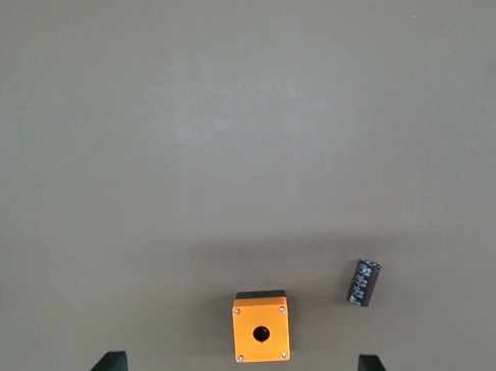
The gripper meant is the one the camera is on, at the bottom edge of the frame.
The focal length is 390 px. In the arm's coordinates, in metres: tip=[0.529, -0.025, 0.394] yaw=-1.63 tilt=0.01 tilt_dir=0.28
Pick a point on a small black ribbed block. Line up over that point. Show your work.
Small black ribbed block: at (363, 283)
Where the gripper would land: (263, 234)
Gap right in the picture ≈ 0.138 m
Gap up in the picture ≈ -0.066 m
Picture right, in the arm's axes = (cos(yaw), sin(yaw)) = (cos(-1.63), sin(-1.63)) = (-0.059, -0.998)
Picture up, in the arm's axes = (-sin(yaw), cos(yaw)) = (0.998, -0.059)
Move = gap right × picture right + gap up × picture up = 0.138 × (-0.059, -0.998) + (-0.066) × (0.998, -0.059) = (-0.074, -0.134) m
New position = tip + move = (0.529, -0.025) + (-0.074, -0.134) = (0.455, -0.159) m
Length of the move = √((-0.074)² + (-0.134)²) = 0.153 m
Lined up before moving (within 0.02 m)? 0.153 ≥ 0.02, so no
